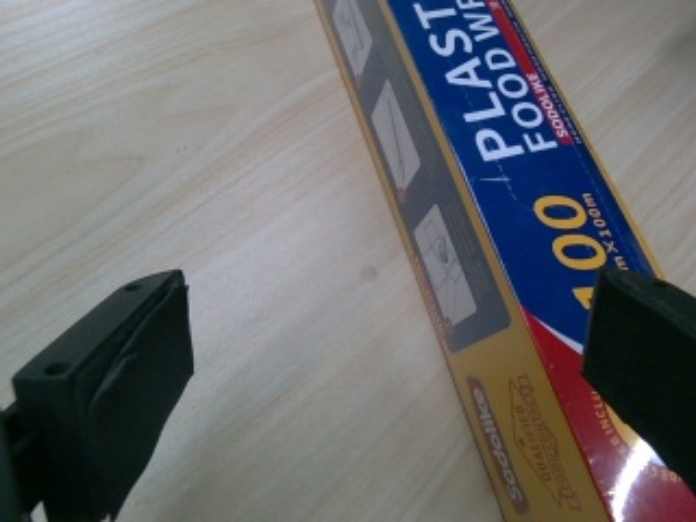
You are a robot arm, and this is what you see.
point <209, 118> z-depth: 0.184m.
camera depth of point <351, 240>: 0.178m.
point <286, 238> camera depth: 0.172m.
point <196, 401> z-depth: 0.145m.
straight-line distance point <660, 470> to point <418, 46>: 0.134m.
